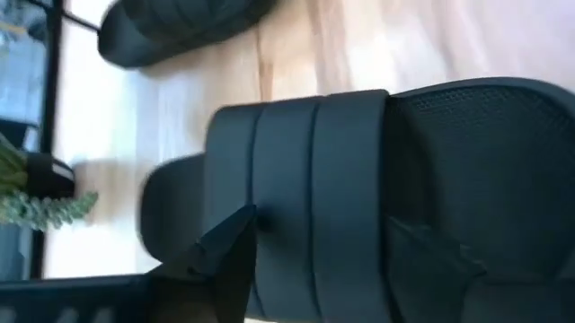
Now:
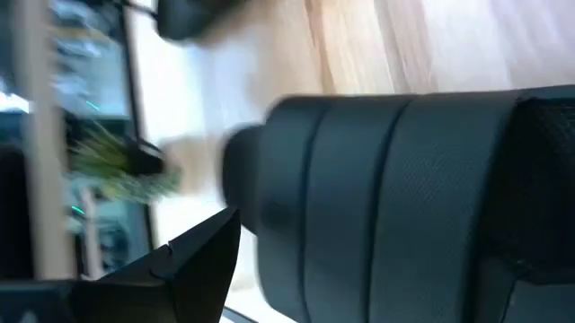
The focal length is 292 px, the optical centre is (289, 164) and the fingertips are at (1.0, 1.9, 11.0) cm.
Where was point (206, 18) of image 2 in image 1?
[156, 52]
